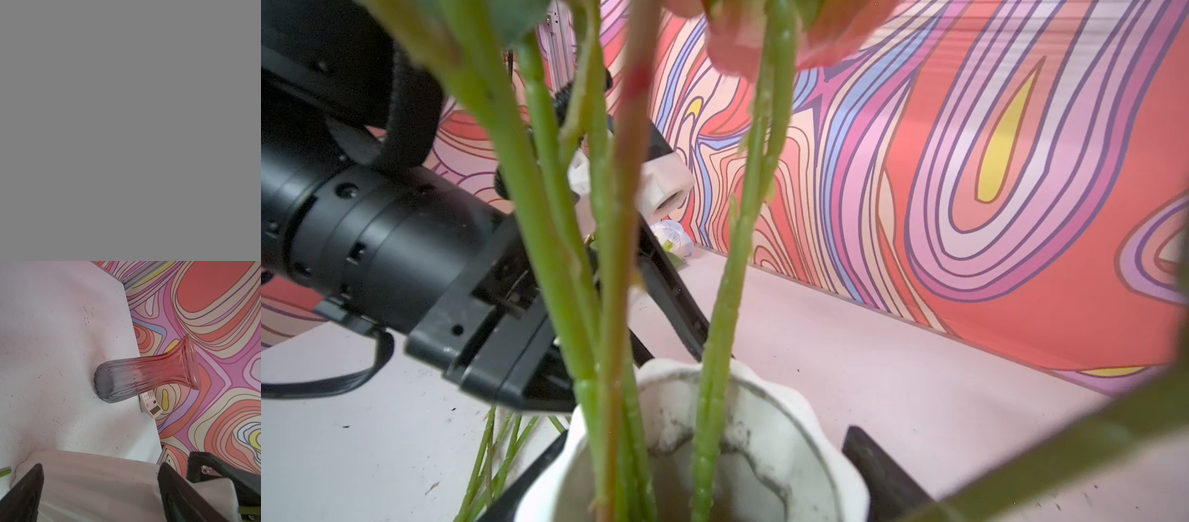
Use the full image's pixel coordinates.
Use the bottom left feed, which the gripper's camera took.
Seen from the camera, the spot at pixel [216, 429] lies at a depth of 66 centimeters.
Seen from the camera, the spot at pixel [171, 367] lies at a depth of 28 centimeters.
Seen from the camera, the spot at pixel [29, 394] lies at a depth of 21 centimeters.
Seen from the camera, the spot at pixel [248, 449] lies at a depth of 63 centimeters.
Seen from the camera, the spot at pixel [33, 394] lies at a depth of 22 centimeters.
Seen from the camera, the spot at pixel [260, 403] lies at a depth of 59 centimeters.
